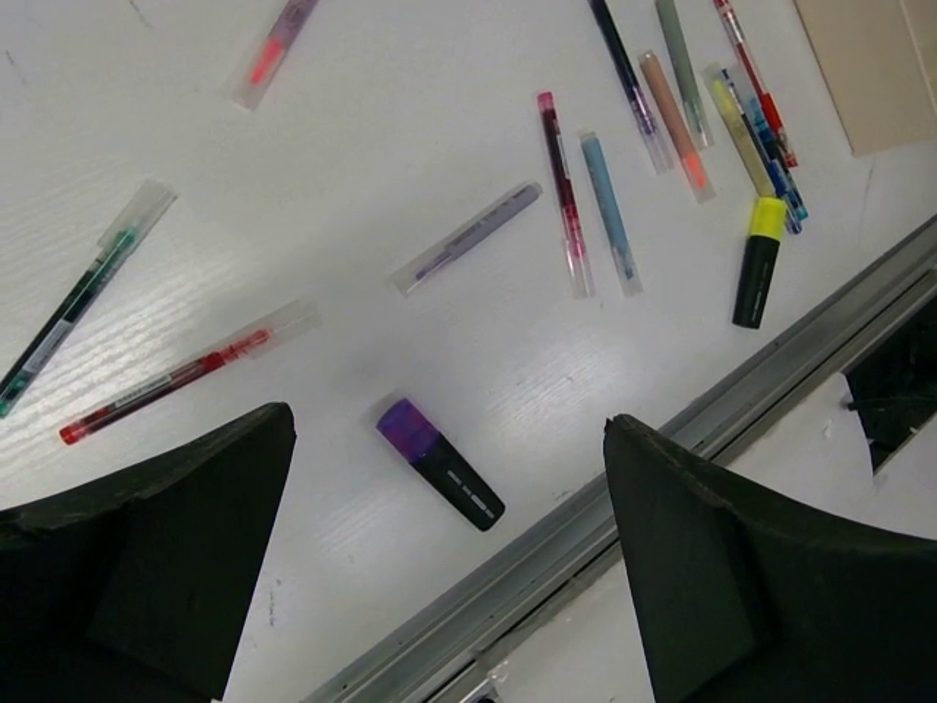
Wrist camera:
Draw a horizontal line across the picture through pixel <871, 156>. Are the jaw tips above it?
No.
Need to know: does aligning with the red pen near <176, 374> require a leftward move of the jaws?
Yes
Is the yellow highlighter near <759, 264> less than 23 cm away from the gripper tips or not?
No
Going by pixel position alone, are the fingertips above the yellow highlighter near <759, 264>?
No.
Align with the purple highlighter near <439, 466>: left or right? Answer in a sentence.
Relative to my fingers, the purple highlighter near <439, 466> is on my left.
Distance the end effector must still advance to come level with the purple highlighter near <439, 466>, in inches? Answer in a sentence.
The gripper's remaining advance to be level with the purple highlighter near <439, 466> is 3.6 in.
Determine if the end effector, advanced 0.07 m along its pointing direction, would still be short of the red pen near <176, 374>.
Yes
